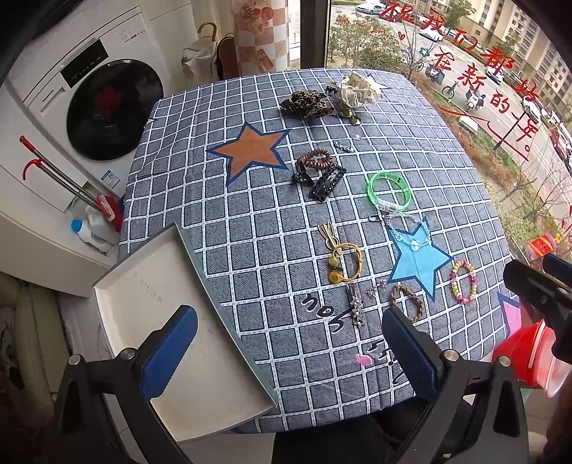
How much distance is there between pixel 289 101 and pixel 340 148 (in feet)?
0.481

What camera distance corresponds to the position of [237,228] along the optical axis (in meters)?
0.327

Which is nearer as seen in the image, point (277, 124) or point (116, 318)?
point (116, 318)

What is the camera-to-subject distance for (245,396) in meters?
0.246

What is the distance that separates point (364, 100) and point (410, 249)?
0.308m

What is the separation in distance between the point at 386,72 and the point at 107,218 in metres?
1.232

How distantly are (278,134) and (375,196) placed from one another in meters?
0.218

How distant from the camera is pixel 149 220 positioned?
34.3 cm

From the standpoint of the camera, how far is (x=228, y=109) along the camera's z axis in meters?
0.424

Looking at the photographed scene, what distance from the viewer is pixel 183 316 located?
97mm

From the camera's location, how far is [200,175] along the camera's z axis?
36.2 cm

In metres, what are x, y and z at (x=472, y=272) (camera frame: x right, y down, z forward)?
(0.323, 0.050, 0.286)

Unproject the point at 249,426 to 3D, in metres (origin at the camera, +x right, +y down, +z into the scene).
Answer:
(-0.055, 0.262, 0.231)

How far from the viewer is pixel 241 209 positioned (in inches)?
13.29

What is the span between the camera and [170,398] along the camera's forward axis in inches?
9.49

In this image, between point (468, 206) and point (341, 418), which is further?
point (468, 206)

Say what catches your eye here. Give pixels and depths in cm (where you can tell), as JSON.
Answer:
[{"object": "white tray", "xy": [150, 292], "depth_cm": 29.4}, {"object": "washing machine", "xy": [107, 106]}, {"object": "checked worktop", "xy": [250, 221], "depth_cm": 33.0}]

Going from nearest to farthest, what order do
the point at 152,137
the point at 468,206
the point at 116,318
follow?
the point at 116,318 < the point at 468,206 < the point at 152,137
